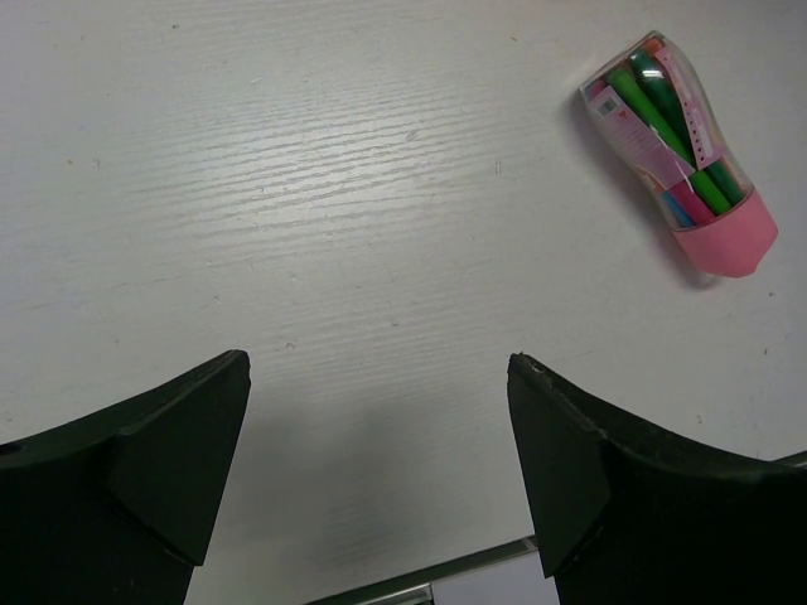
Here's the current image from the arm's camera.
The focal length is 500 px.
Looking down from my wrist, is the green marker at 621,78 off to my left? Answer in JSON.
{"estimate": false}

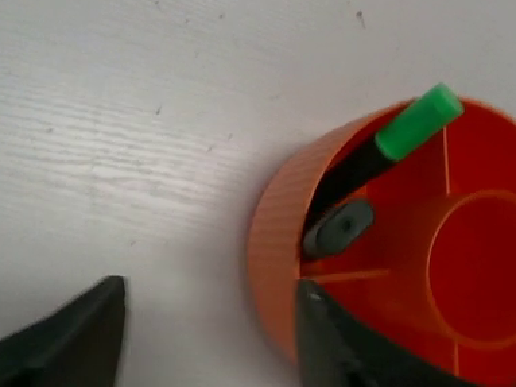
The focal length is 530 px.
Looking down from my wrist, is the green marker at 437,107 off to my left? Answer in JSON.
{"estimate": false}

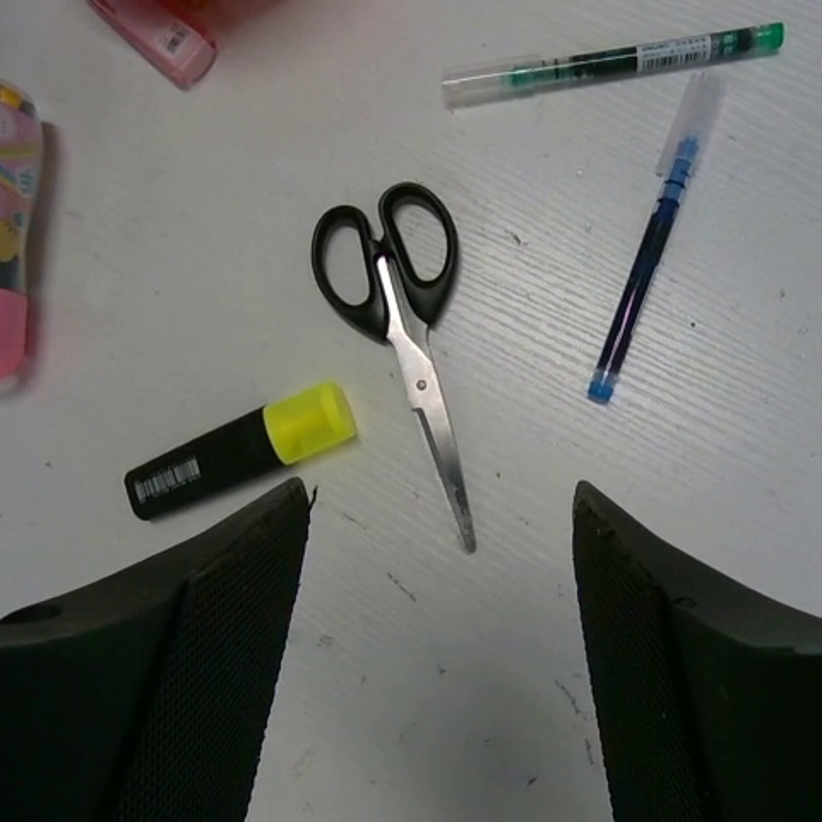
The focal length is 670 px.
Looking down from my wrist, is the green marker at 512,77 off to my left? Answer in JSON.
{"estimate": false}

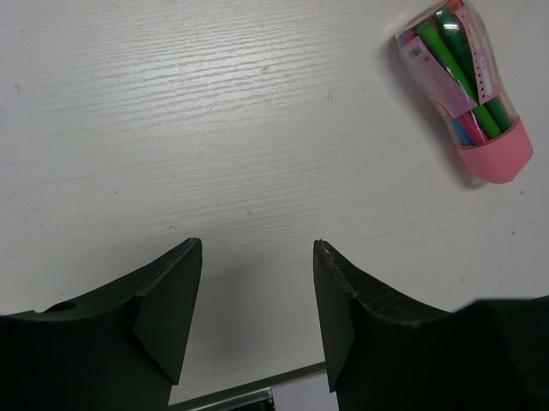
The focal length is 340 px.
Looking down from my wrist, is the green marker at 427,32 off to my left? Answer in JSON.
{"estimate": false}

